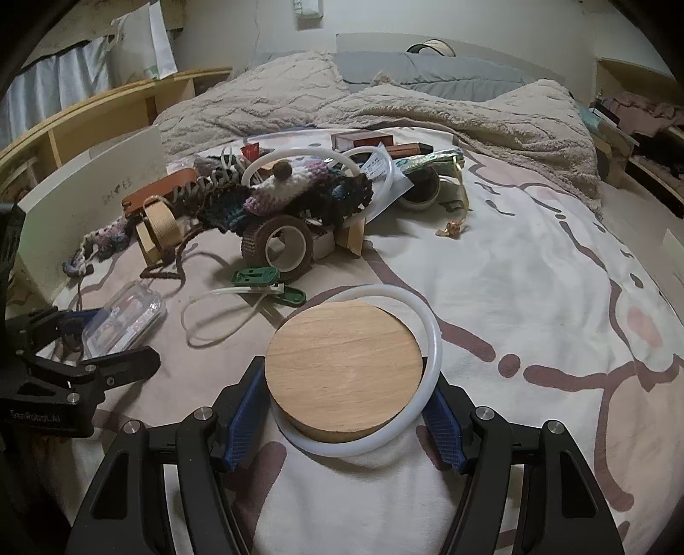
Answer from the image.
The point at x=216, y=373 has a depth from the camera of 4.7 inches.
The vector from the point at x=288, y=447 to the point at x=509, y=138 has a length of 20.8 inches.
From the look of it, the point at x=387, y=456 is 3.5 inches from the camera.
